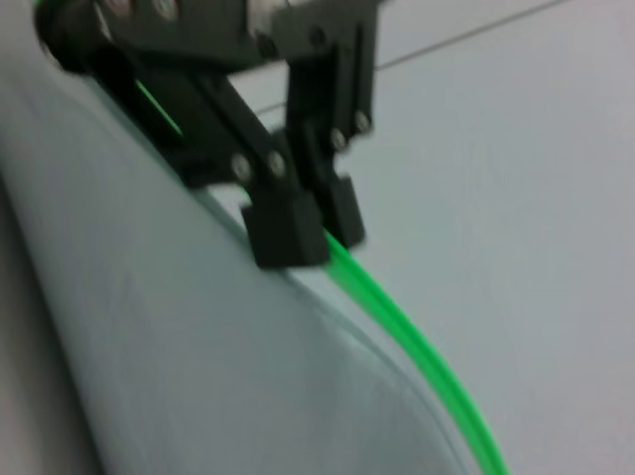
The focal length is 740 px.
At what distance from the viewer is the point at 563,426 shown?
0.406 m

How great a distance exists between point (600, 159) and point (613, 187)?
0.022 metres

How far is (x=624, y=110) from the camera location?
0.484m

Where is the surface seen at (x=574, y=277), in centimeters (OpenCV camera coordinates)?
(15.0, 2.3, 44.2)

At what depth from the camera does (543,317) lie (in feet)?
1.425

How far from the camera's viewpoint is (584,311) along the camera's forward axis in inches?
16.96

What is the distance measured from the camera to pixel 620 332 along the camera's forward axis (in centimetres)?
42.2

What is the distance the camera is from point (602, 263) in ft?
1.451

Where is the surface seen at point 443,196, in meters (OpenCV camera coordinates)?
(0.082, -0.027, 0.487)

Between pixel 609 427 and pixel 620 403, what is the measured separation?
1.5cm

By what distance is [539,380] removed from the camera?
0.418m

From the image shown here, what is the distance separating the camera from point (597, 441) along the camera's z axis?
1.315 ft

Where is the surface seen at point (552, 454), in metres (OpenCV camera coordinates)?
(0.124, 0.115, 0.401)

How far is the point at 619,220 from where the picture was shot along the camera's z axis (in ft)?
1.484

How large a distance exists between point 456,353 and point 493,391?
0.097 feet
